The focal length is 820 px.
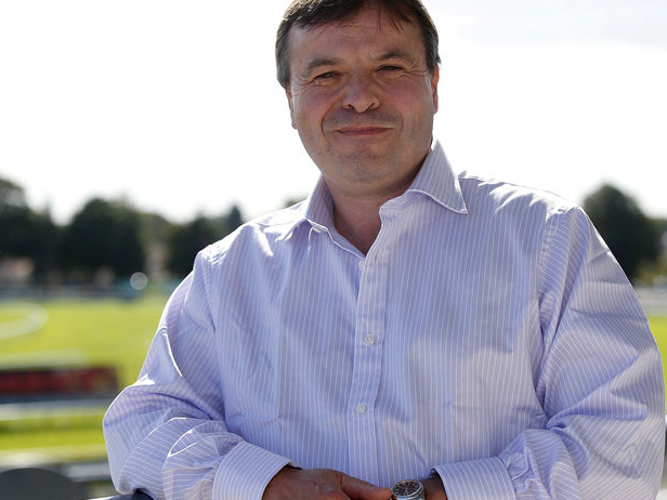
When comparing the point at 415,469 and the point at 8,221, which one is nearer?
the point at 415,469

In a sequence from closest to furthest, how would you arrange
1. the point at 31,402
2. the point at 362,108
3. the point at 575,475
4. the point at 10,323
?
the point at 575,475, the point at 362,108, the point at 31,402, the point at 10,323

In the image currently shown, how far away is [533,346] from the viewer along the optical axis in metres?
1.39

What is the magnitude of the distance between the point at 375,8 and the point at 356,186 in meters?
0.33

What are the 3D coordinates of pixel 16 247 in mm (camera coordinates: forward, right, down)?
(59714, -22740, -195)

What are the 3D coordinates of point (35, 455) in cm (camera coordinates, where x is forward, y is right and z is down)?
(3252, -1168, 804)

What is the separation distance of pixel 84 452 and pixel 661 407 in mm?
33465

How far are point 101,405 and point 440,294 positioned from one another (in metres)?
38.5

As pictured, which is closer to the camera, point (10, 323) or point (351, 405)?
point (351, 405)

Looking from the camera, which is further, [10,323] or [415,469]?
[10,323]

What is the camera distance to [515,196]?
1.51 m

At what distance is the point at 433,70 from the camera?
5.41ft

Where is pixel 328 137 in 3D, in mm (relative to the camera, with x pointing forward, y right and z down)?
(1569, -9, -213)

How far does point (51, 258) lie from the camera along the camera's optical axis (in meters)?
62.1

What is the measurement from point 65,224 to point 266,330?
62.5 metres

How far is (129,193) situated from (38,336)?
17802 millimetres

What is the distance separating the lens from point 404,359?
140cm

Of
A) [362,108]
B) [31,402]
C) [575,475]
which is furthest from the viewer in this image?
[31,402]

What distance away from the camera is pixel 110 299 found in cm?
6527

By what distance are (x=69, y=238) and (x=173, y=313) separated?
2385 inches

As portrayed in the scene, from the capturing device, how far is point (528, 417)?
140cm

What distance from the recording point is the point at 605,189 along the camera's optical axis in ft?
164

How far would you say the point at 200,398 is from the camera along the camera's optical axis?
1.55 m
